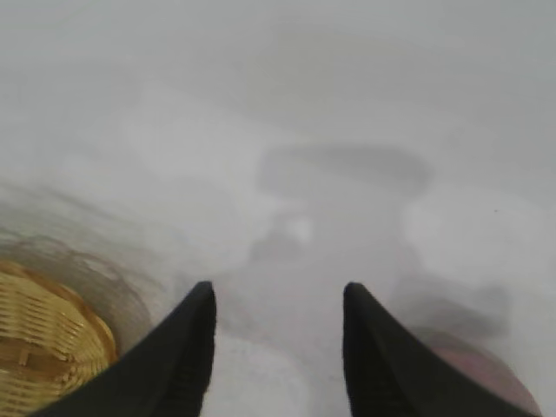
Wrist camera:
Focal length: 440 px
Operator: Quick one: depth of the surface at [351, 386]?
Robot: 11 centimetres.
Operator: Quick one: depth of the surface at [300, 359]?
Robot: 25 centimetres.
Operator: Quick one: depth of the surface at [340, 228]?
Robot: 26 centimetres.
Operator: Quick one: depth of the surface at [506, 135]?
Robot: 25 centimetres.
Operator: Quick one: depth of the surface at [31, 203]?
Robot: 29 centimetres.
